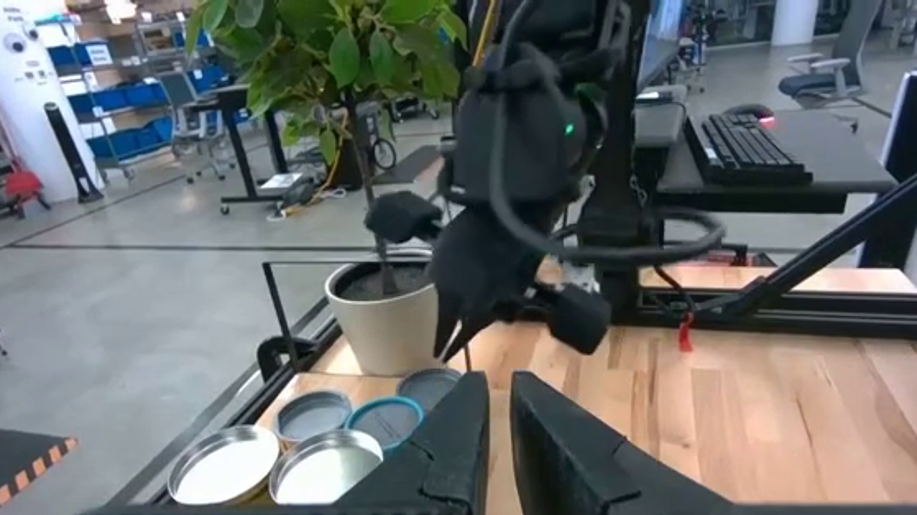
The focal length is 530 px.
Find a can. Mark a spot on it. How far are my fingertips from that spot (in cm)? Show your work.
Where the fingertips would meet: pixel (499, 394), depth ≈ 11.0 cm
Can: pixel (331, 461), depth ≈ 32.9 cm
Ahead = object depth - fingertip depth = 32.9 - 11.0 = 21.9 cm
Right of the fingertips ≈ -8.4 cm
Down from the fingertips ≈ 8.0 cm
Total distance = sqrt(ahead^2 + right^2 + down^2) = sqrt(21.9^2 + (-8.4)^2 + 8.0^2) = 24.8 cm
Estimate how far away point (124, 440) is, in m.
2.021
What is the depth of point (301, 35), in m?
0.388
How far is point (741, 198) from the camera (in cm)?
94.8
